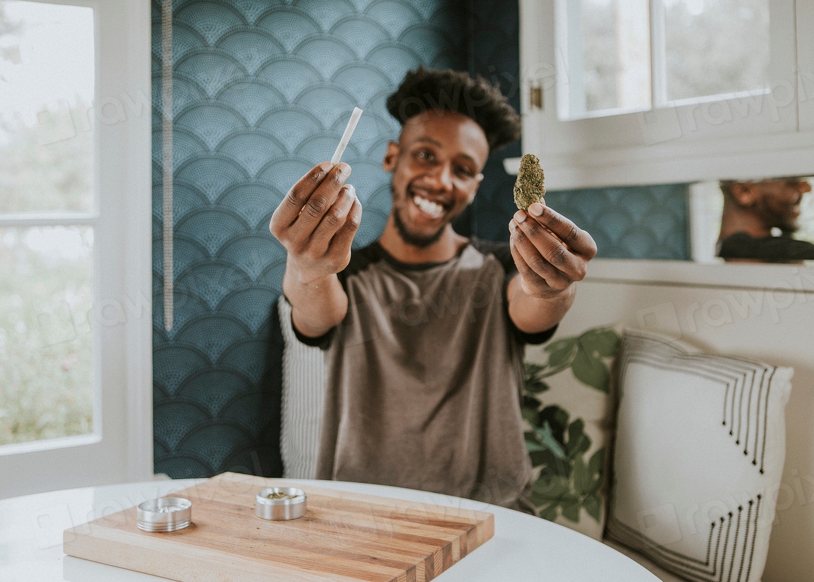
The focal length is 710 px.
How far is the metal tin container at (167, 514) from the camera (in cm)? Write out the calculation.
Endpoints: (136, 514), (191, 514)
Physical span ≈ 7.6 cm
Apparent span = 191 - 136 = 55 px
Distance from the camera = focal length · physical span / apparent span = 710 · 7.6 / 55 = 98.1 cm
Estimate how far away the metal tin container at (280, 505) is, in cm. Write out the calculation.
Endpoints: (255, 503), (306, 503)
Physical span ≈ 7.4 cm
Apparent span = 306 - 255 = 51 px
Distance from the camera = focal length · physical span / apparent span = 710 · 7.4 / 51 = 103.0 cm
